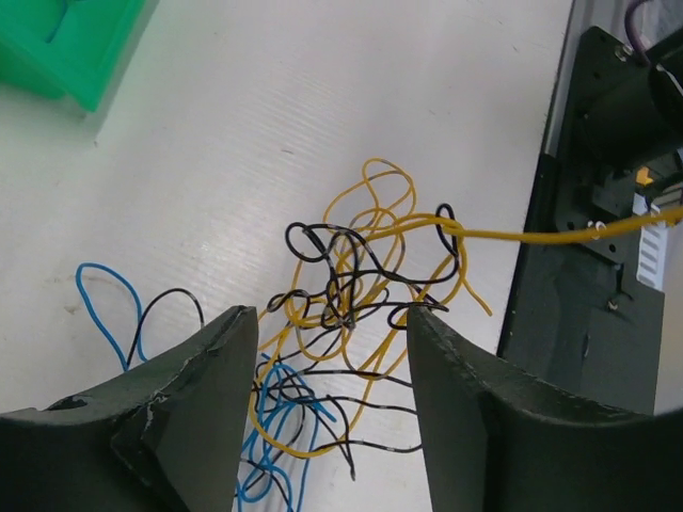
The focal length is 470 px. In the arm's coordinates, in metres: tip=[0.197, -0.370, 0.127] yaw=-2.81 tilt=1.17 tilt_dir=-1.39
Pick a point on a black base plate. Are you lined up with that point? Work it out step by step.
Black base plate: at (582, 309)
Going straight down, the gripper lands at: (267, 344)
Error right in the image ~ 0.220 m
Error up in the image ~ 0.030 m
Image right, in the arm's axes = (cos(yaw), sin(yaw)) = (cos(-2.81), sin(-2.81)) = (-0.946, -0.326)
Image up, in the arm's axes = (-sin(yaw), cos(yaw)) = (0.326, -0.946)
Move = error right * image right + error up * image up = 0.220 * (-0.946, -0.326) + 0.030 * (0.326, -0.946) = (-0.198, -0.100) m
Goal = tip + move = (0.197, -0.370) + (-0.198, -0.100) = (-0.001, -0.470) m
Length of the move = sqrt((-0.198)**2 + (-0.100)**2) = 0.222 m
Lined up (within 0.02 m)? 0.222 >= 0.02, so no
